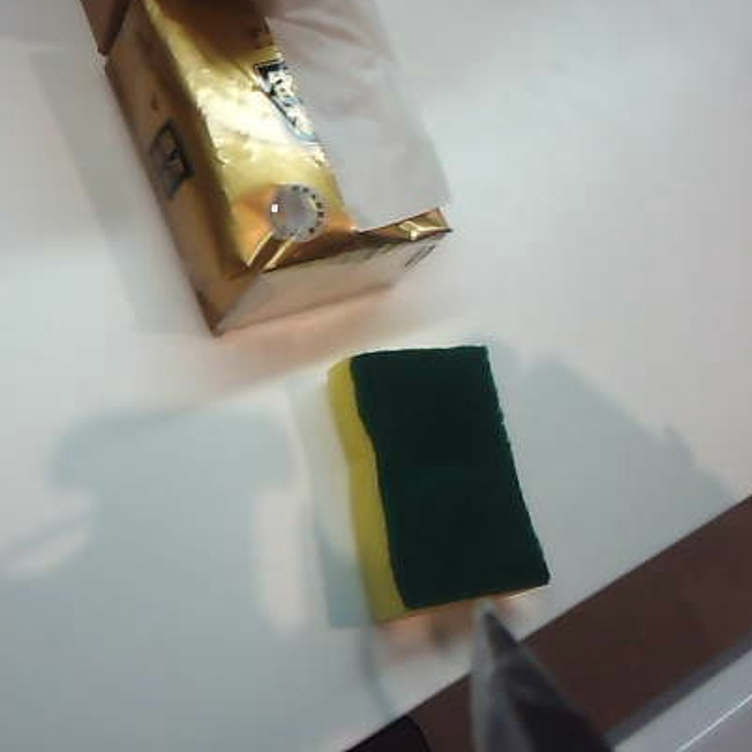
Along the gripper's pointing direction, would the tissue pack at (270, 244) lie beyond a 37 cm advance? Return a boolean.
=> false
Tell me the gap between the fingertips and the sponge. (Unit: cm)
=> 25.3 cm
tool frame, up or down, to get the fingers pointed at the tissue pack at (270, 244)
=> down
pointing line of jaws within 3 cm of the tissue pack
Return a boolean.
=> false
